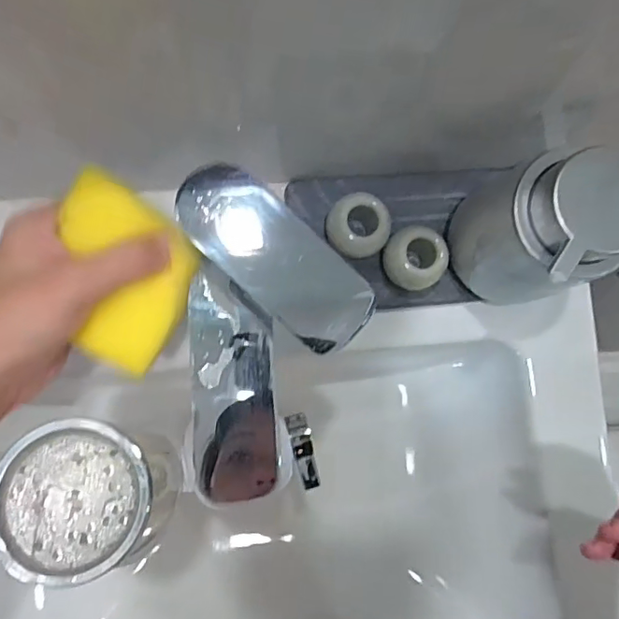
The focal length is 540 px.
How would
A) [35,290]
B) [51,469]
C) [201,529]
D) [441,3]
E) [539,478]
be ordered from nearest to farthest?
1. [51,469]
2. [35,290]
3. [441,3]
4. [539,478]
5. [201,529]

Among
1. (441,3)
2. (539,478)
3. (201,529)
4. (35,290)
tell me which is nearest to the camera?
(35,290)

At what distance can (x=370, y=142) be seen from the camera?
39.6 centimetres

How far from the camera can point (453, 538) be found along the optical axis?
1.432 feet

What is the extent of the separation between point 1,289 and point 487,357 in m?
0.352

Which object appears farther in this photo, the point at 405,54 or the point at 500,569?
the point at 500,569

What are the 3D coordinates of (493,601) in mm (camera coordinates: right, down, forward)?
(140, 223, 414)

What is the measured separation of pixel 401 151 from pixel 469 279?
0.347ft

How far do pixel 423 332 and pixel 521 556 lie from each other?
0.186m

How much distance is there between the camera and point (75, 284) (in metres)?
0.240

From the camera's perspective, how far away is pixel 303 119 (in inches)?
15.52

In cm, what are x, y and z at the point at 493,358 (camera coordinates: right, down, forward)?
(14.9, 4.0, 44.0)

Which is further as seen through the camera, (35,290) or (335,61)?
(335,61)

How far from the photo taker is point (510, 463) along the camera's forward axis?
1.402ft

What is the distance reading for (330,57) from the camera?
383 mm

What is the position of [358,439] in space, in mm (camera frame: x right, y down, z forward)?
(44, 115, 482)

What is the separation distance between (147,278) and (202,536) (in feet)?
0.988

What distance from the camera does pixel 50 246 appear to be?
0.247 m

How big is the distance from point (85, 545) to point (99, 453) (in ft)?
0.110

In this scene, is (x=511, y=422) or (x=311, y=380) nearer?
(x=511, y=422)

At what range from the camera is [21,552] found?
0.663ft

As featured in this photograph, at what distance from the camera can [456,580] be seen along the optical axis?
426 millimetres

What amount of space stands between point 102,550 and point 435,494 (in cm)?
31.3
